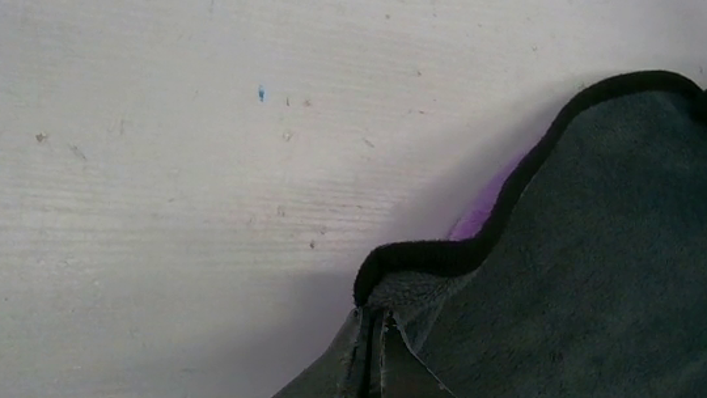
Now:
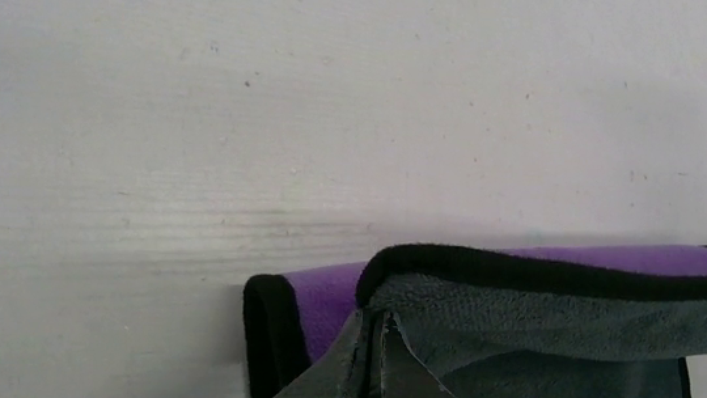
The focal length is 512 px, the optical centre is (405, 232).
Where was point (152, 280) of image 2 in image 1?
out of view
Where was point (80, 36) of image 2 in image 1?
[155, 219]
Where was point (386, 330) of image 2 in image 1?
on the gripper
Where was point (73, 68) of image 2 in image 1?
[148, 252]
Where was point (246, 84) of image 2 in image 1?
[311, 246]
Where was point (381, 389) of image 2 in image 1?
on the gripper
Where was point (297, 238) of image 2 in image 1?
out of view
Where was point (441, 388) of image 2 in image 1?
on the gripper
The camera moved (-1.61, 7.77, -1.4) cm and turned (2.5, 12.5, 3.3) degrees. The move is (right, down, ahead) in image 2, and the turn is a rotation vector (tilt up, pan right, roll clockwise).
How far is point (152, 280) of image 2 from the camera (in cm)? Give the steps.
In image 1: out of view, so can't triangulate
Depth ~ 17.7 cm
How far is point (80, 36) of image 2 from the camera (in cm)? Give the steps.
In image 1: (155, 219)
Lens distortion: small
Corrected for the turn = (155, 219) rotated by (-2.5, -12.5, -3.3) degrees = (-2, 261)
Shift in y = 261 - 36 = 225 px
Pixels from centre = 261 - 232 = 29 px
Depth = (focal length * move down - pixels from centre * move ahead) / shift = (512 * 7.77 - 29 * (-1.4)) / 225 = (3978.24 - (-40.6)) / 225 = 4018.84 / 225 = 17.9 cm
